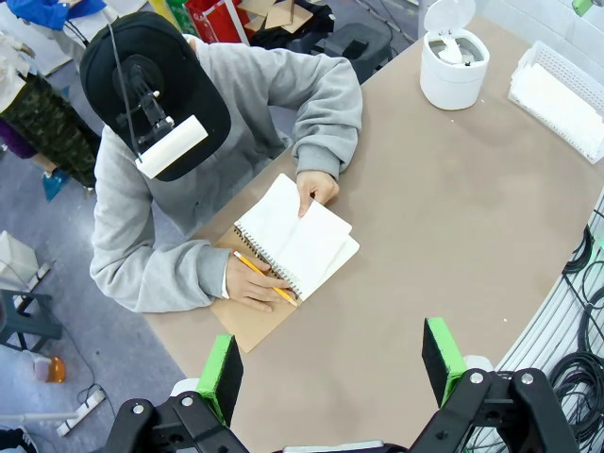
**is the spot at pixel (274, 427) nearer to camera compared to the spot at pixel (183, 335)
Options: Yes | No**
Yes

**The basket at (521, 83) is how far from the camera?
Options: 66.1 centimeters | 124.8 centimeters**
66.1 centimeters

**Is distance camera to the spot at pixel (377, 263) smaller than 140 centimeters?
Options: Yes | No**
Yes

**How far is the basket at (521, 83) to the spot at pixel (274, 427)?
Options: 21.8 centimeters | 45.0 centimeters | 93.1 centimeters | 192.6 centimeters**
93.1 centimeters

